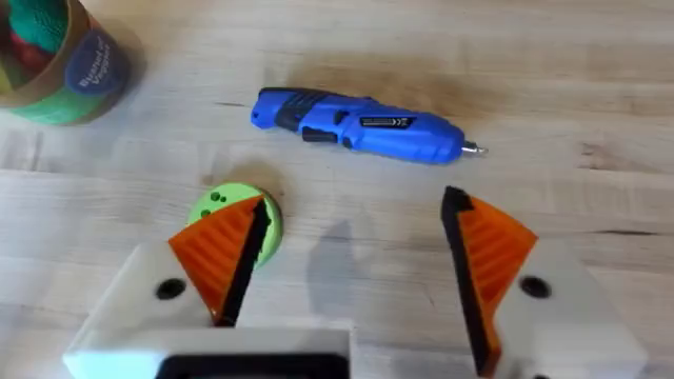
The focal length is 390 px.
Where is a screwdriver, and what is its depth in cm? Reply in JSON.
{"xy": [358, 125], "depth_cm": 36.3}
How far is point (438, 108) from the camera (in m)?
0.40
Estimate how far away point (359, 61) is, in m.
0.42
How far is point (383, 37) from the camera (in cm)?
42.9
